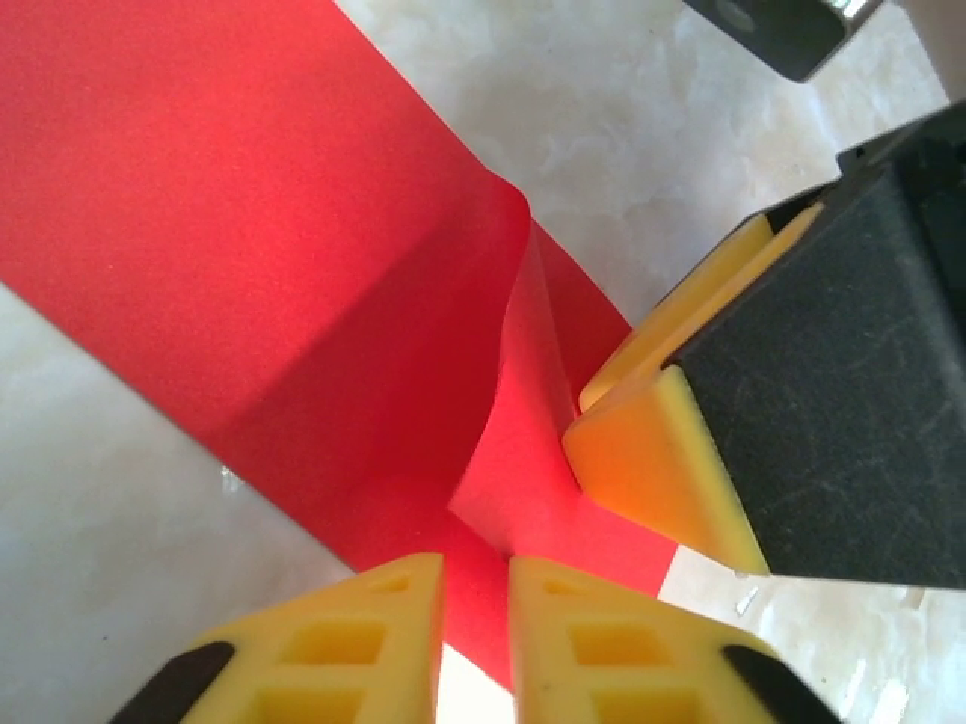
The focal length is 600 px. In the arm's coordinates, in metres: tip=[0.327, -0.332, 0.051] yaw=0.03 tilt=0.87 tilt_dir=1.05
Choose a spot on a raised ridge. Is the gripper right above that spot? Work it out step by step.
Raised ridge: at (519, 347)
Going straight down, the gripper lands at: (390, 568)
Gap right in the picture: about 0.030 m
Gap up in the picture: about 0.051 m
Picture right, in the arm's axes = (cos(yaw), sin(yaw)) = (cos(0.03), sin(0.03)) = (1.000, 0.030)
Picture up, in the arm's axes = (-sin(yaw), cos(yaw)) = (-0.030, 1.000)
Move = gap right * picture right + gap up * picture up = 0.030 * (1.000, 0.030) + 0.051 * (-0.030, 1.000) = (0.028, 0.052) m
Goal = tip + move = (0.327, -0.332) + (0.028, 0.052) = (0.355, -0.280) m
Length of the move = sqrt(0.028^2 + 0.052^2) = 0.059 m
Lined up (within 0.02 m)? 0.059 >= 0.02, so no
